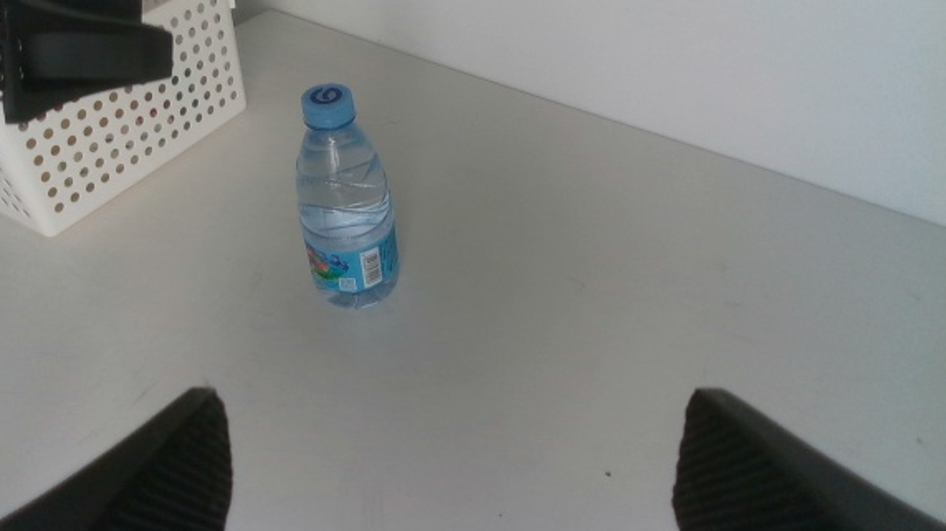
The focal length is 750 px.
Does the extended centerline of the gripper come within 43 millimetres of the bottle located at (x=348, y=205)? (Y/N) Answer: N.
What is the distance between the camera and the bottle located at (x=348, y=205)? Answer: Approx. 476 millimetres.
